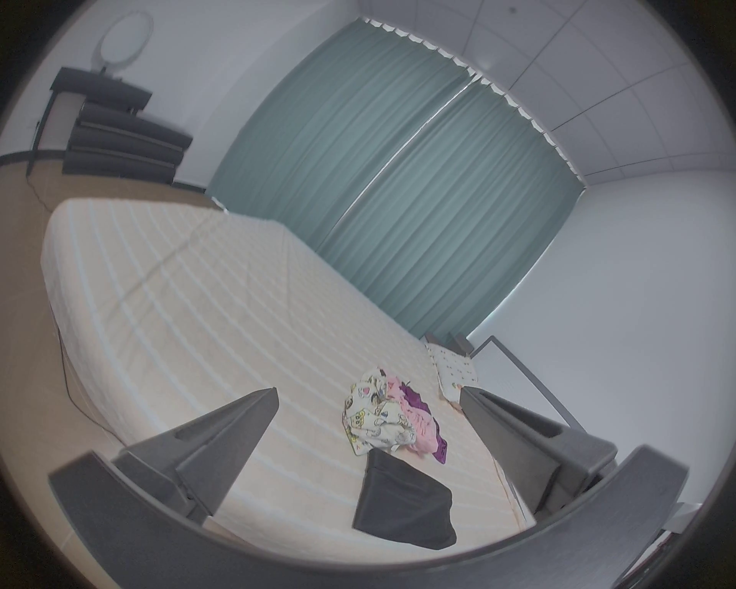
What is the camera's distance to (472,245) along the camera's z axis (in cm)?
165.8

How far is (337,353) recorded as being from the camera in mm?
714

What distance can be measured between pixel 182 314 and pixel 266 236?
825mm

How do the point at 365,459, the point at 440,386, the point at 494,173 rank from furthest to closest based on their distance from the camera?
the point at 494,173 → the point at 440,386 → the point at 365,459

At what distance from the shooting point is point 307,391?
48.1cm

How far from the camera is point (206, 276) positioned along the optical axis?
509mm

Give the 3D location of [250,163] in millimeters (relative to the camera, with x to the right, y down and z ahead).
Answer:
(-1209, -1372, 1678)

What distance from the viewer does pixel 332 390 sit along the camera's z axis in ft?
1.788

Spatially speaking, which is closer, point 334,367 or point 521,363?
point 334,367

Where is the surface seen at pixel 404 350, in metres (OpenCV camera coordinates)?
(0.235, 0.342, 1.186)

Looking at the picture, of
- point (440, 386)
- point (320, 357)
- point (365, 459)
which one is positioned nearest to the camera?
point (365, 459)

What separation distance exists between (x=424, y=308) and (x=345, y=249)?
0.939 metres

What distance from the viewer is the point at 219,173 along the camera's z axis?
1.733 meters

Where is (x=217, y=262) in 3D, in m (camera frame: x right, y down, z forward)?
(-0.517, -0.111, 0.589)

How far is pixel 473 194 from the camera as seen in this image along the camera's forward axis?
1.537m

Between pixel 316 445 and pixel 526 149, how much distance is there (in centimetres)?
261.7

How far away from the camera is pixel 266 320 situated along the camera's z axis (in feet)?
1.900

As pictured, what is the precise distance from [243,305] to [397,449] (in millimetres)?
639

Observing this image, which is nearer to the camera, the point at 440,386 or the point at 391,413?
the point at 391,413

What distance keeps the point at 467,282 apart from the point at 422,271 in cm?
45.2

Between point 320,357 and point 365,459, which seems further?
point 320,357

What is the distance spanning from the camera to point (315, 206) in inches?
68.34

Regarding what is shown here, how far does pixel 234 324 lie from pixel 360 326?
2.169 ft
